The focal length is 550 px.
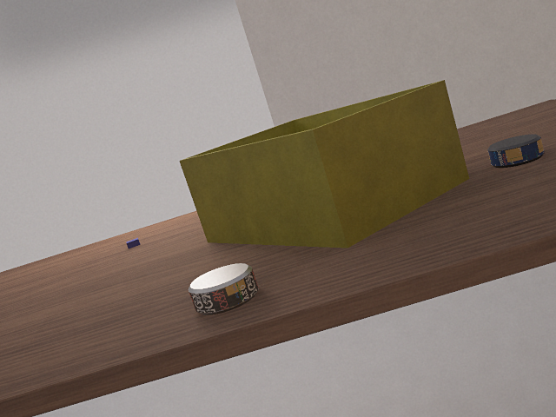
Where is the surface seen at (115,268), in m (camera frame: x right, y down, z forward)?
(-0.334, 0.122, 1.130)

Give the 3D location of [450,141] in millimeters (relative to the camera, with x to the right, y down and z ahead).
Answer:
(282, -110, 907)

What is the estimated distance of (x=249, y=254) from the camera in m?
0.90

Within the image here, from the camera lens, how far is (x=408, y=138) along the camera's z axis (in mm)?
847

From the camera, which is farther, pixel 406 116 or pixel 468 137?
pixel 468 137

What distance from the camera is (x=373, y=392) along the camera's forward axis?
212.9 cm

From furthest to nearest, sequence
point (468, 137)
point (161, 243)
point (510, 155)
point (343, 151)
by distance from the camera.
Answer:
1. point (468, 137)
2. point (161, 243)
3. point (510, 155)
4. point (343, 151)

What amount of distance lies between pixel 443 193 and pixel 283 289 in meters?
0.36

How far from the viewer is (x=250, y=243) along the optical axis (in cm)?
96.4

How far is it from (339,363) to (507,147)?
1703mm

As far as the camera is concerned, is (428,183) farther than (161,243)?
No

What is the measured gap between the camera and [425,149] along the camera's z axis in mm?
869

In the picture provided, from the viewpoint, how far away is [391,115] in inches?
32.53

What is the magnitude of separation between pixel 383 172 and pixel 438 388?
1.47 metres

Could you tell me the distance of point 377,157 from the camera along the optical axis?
80.6cm

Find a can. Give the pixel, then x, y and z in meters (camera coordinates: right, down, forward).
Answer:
[516,151], at (0.389, -0.093, 0.909)

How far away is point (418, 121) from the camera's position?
862mm

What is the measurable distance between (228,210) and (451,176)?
381 mm
